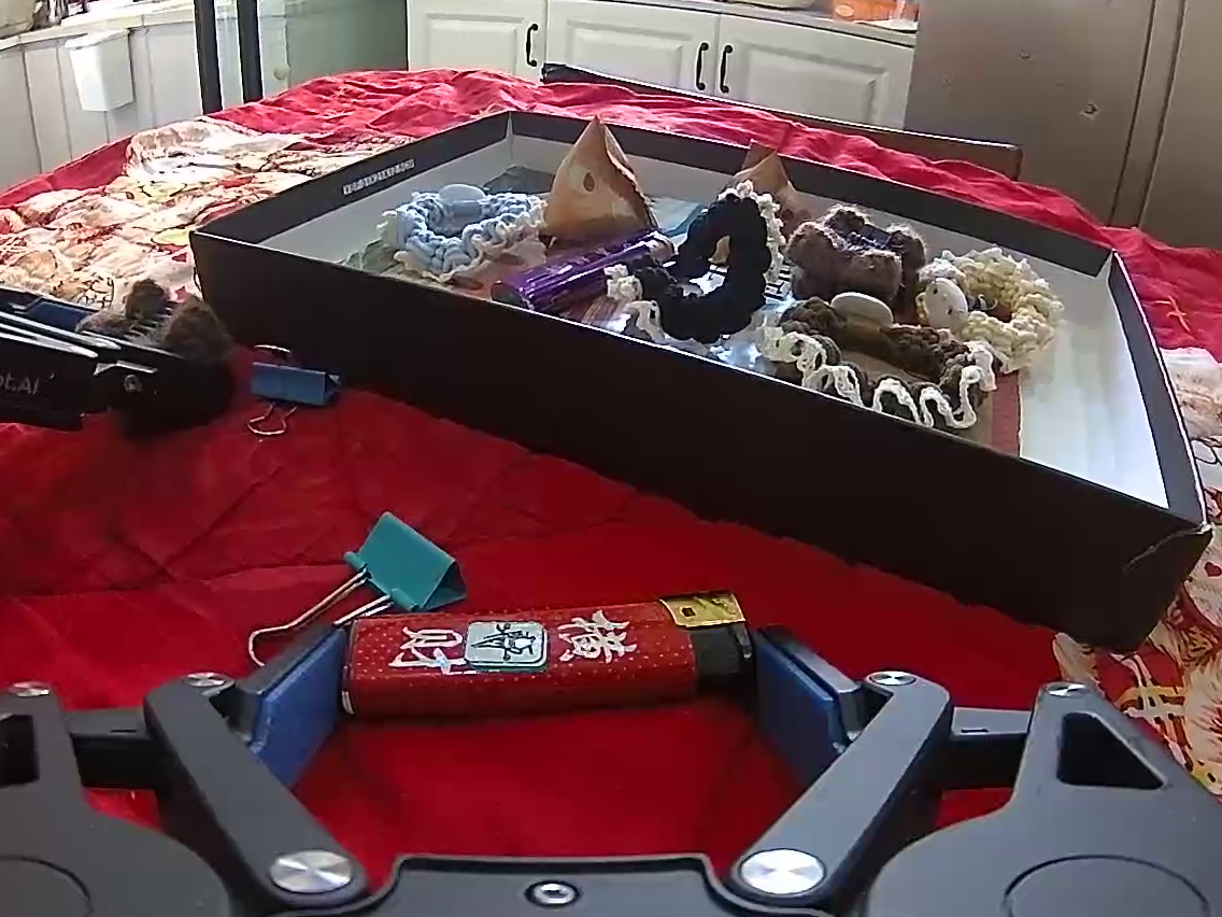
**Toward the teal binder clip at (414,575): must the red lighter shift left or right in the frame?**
left

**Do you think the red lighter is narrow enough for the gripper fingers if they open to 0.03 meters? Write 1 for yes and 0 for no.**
1

